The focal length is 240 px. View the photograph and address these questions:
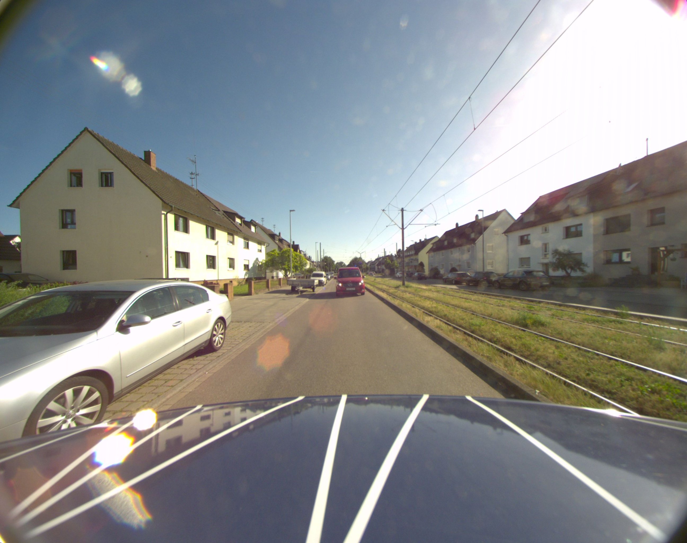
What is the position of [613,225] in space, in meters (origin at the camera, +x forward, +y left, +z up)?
(20.43, -22.80, 4.15)

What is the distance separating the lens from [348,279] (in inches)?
629

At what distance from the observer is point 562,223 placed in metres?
25.0

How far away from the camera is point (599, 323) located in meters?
6.57

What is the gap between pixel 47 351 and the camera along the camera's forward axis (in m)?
2.40

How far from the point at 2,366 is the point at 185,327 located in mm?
1771

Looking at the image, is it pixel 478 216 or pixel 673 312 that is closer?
pixel 673 312

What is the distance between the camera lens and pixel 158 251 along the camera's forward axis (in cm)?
1596

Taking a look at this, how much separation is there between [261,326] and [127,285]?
14.5 m

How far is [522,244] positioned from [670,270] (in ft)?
48.7

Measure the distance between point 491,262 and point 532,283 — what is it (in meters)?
27.0

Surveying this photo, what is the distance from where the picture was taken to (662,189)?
678 inches

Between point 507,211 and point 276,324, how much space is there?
46118 mm

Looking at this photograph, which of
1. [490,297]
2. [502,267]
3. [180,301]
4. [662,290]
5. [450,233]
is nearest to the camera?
[180,301]

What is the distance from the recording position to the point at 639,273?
713 inches

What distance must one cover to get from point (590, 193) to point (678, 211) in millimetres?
7626

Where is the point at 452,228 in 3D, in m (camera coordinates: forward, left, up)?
(59.77, -26.66, 11.22)

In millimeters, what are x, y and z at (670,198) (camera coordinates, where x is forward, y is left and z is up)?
(16692, -22535, 5251)

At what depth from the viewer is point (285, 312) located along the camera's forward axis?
33.9 ft

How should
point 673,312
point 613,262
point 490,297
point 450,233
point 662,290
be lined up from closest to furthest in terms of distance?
point 673,312, point 490,297, point 662,290, point 613,262, point 450,233

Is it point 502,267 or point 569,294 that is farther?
point 502,267

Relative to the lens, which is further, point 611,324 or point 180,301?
point 611,324

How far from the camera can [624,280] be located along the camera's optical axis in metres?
17.9
